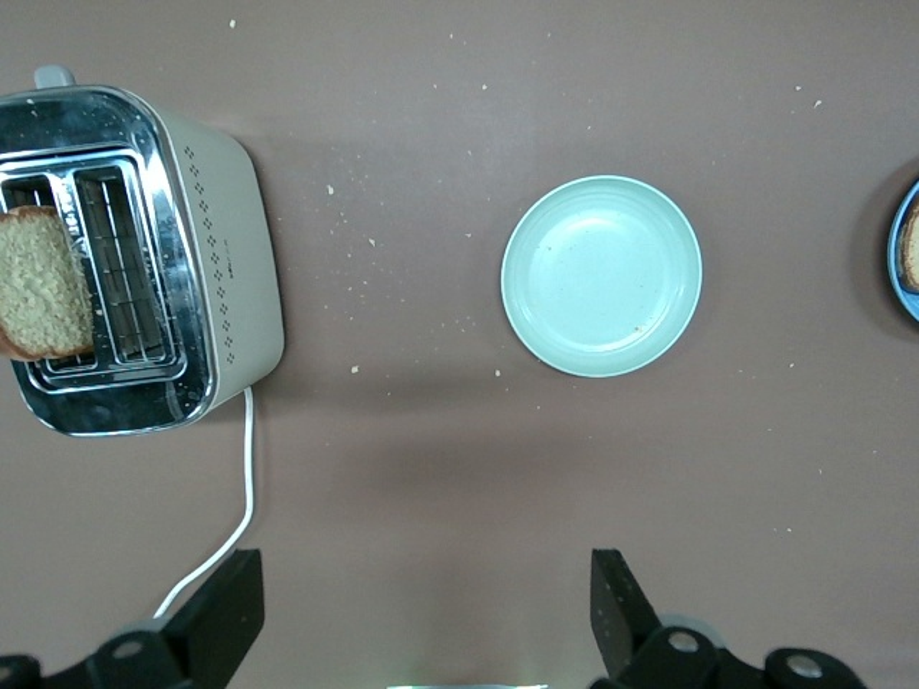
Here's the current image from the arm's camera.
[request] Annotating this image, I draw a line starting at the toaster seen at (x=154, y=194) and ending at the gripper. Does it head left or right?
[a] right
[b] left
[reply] a
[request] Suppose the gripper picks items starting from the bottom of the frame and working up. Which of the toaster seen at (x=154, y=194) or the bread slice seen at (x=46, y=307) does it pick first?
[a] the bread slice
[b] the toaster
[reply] a
